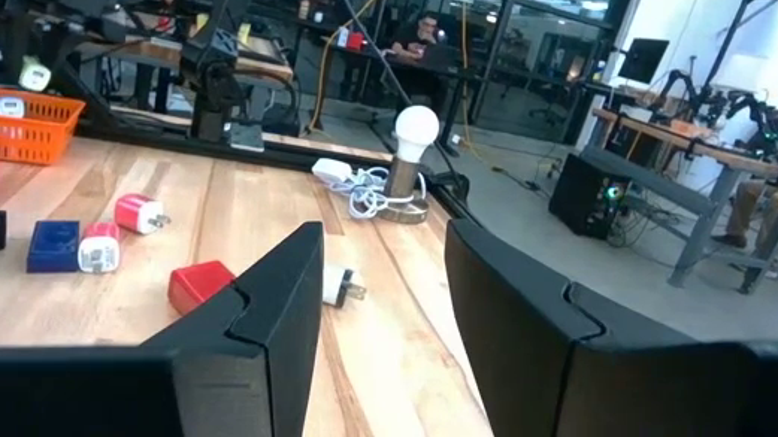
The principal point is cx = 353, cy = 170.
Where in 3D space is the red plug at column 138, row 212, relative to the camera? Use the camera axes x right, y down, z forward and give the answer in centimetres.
[-20.6, 4.1, 47.0]
